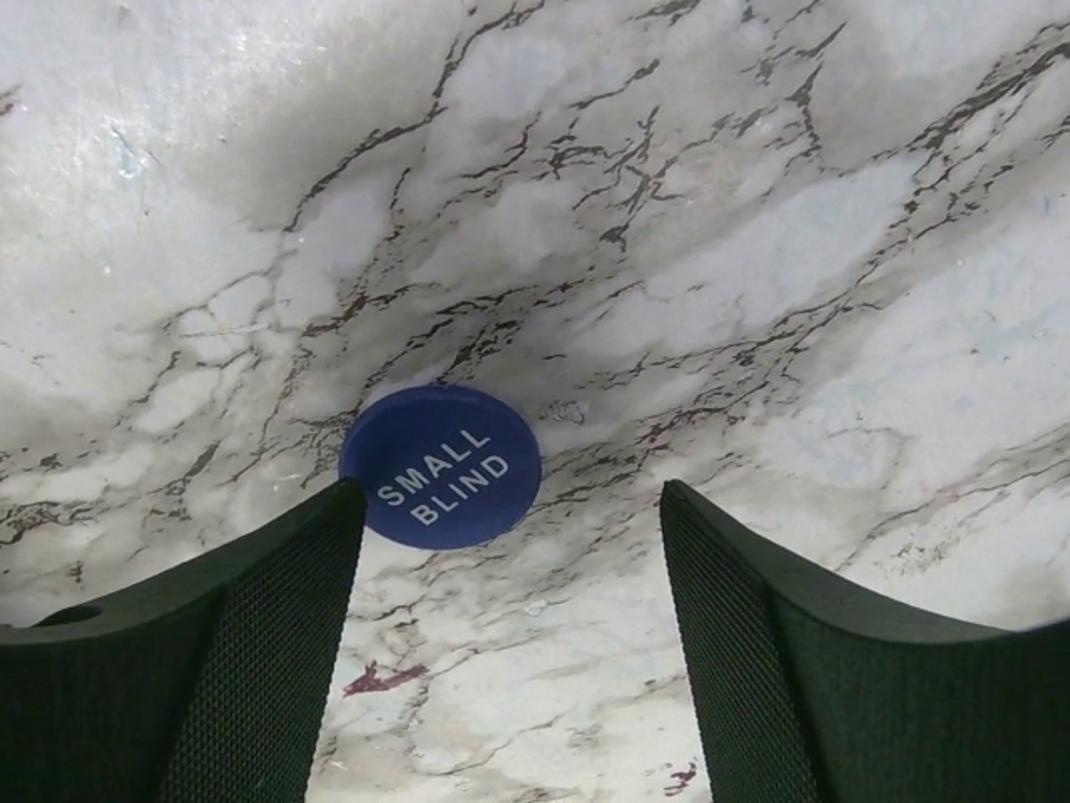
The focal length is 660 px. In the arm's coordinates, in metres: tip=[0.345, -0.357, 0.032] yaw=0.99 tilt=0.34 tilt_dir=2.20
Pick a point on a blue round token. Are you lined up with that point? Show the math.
Blue round token: at (443, 459)
Spot straight below the gripper: (507, 469)
Gap right in the image ≈ -0.015 m
Gap up in the image ≈ 0.005 m
Image right, in the arm's axes = (cos(yaw), sin(yaw)) = (cos(0.99), sin(0.99)) = (0.549, 0.836)
Image up, in the arm's axes = (-sin(yaw), cos(yaw)) = (-0.836, 0.549)
Move = gap right * image right + gap up * image up = -0.015 * (0.549, 0.836) + 0.005 * (-0.836, 0.549) = (-0.012, -0.010) m
New position = tip + move = (0.345, -0.357) + (-0.012, -0.010) = (0.333, -0.367) m
Distance to move = sqrt((-0.012)^2 + (-0.010)^2) = 0.016 m
Lined up (within 0.02 m)? 0.016 < 0.02, so yes
